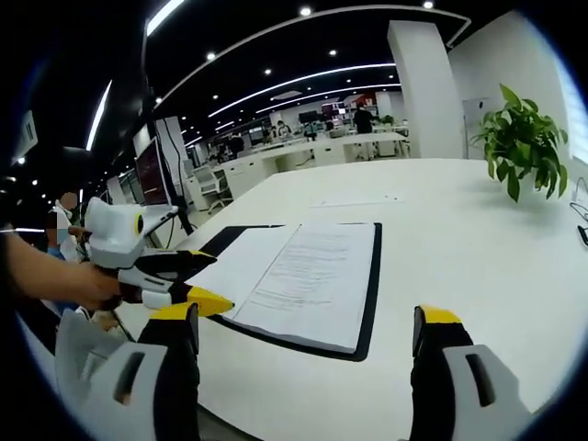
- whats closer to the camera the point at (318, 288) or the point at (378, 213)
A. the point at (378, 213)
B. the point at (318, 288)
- B
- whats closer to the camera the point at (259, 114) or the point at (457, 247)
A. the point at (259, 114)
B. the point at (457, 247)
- B
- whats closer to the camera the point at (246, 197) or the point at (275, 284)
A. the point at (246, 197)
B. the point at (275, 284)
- B
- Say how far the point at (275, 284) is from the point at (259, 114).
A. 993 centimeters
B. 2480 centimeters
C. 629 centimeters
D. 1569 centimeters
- C
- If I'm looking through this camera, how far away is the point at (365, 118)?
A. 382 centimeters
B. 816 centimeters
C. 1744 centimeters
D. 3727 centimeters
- A
